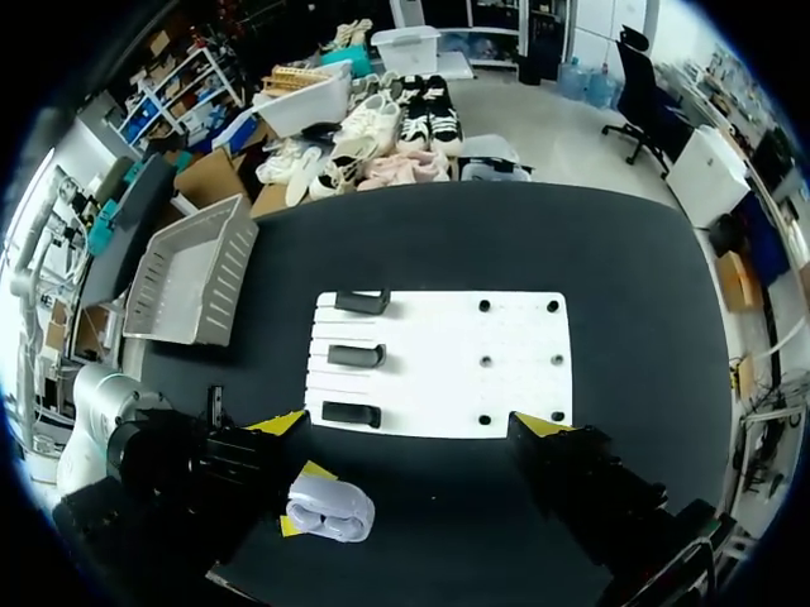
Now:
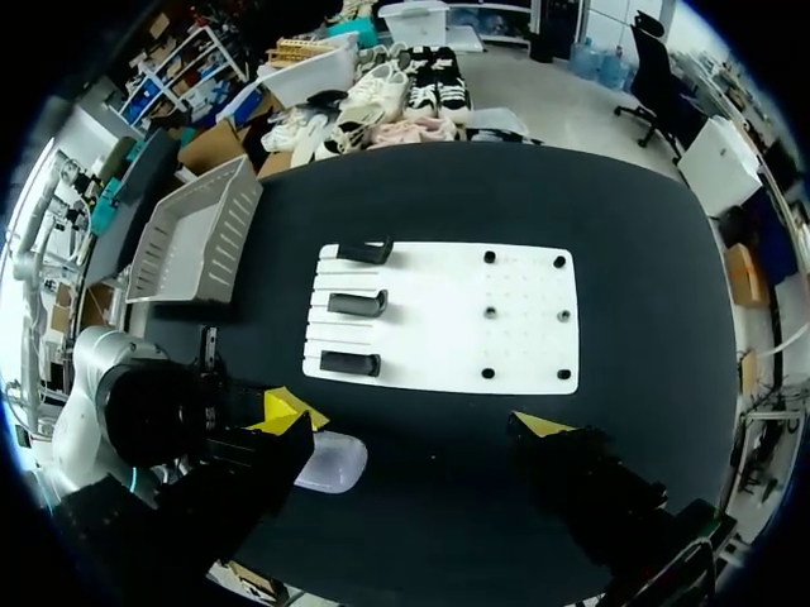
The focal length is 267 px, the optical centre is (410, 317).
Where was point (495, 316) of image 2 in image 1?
[490, 364]
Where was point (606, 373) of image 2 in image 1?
[600, 410]
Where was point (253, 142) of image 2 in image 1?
[248, 172]
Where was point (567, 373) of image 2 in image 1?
[561, 415]
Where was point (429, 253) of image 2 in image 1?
[425, 303]
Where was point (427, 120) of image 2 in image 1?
[419, 154]
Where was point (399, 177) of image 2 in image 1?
[393, 222]
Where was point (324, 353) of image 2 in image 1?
[326, 403]
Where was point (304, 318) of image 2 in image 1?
[303, 365]
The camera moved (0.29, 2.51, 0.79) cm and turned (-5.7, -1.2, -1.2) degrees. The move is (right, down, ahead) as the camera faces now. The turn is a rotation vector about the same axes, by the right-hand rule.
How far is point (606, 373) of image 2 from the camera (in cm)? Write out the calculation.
Match in image 1: (600, 410)
Lens distortion: too large to triangulate
Estimated depth ≈ 23.1 cm
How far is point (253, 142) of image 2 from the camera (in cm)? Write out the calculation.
Match in image 1: (248, 172)
Lens distortion: too large to triangulate
Estimated depth ≈ 117.5 cm
